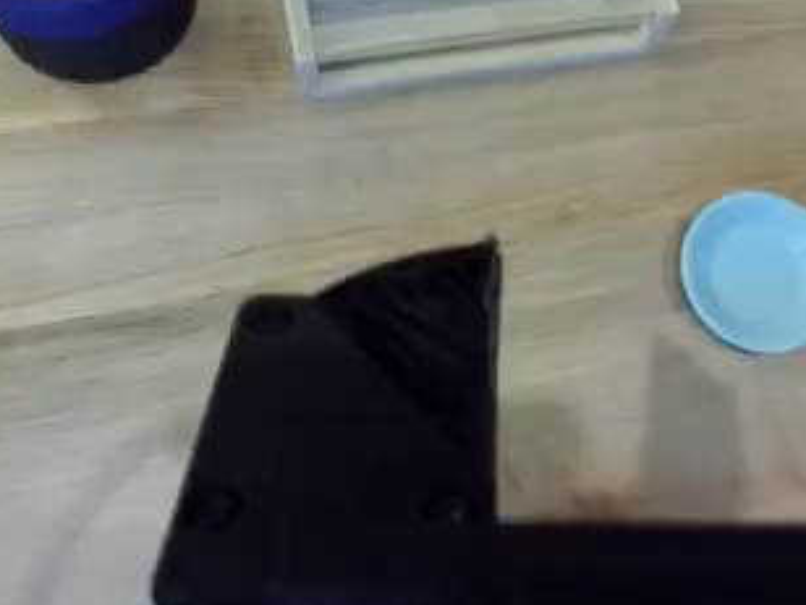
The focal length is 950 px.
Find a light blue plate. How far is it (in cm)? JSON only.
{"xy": [760, 255], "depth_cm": 46.5}
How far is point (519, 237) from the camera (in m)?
0.455
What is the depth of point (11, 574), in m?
0.382
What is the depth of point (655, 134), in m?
0.481
